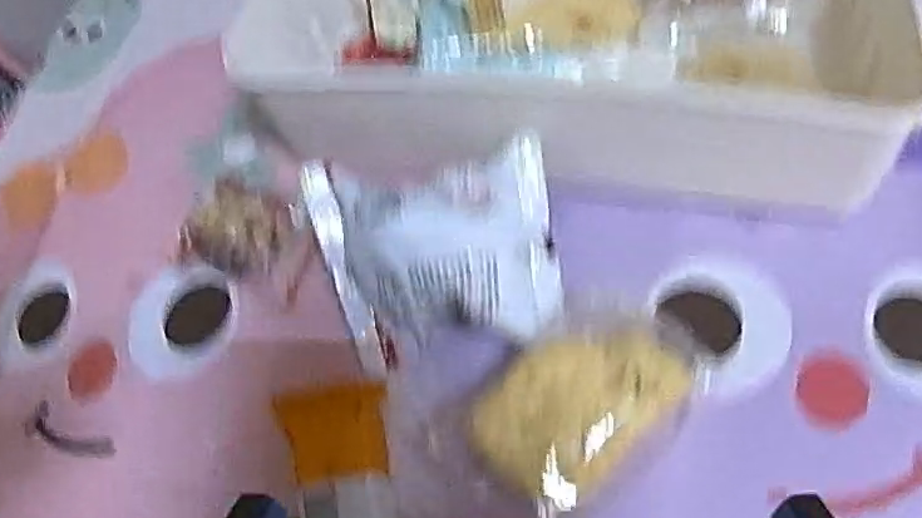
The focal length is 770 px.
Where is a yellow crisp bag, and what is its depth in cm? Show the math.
Location: (582, 422)
Edge pixels: (495, 479), (665, 320)
Size in pixels = √((665 − 495)² + (479 − 320)²) = 233 px
True size ≈ 9.4 cm
Distance from the camera = focal length × true size ÷ size in pixels = 770 × 9.4 ÷ 233 = 31.1 cm
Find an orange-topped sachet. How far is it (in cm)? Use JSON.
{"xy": [338, 439], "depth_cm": 31.1}
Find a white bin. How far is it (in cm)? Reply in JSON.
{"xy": [777, 164], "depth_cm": 31.4}
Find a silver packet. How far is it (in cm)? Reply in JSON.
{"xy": [445, 236], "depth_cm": 30.1}
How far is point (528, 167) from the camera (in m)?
0.33
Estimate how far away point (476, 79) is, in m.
0.30
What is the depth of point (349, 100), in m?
0.33
